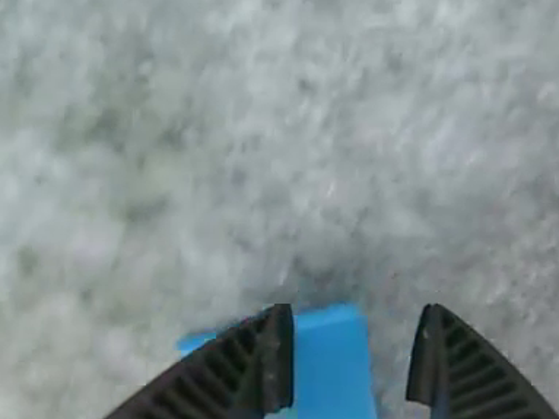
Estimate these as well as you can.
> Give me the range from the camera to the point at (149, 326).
Roughly 12.9 centimeters.
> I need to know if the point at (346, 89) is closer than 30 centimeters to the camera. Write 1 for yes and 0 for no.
1
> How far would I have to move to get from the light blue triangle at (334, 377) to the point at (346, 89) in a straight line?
Close to 5.6 centimeters.
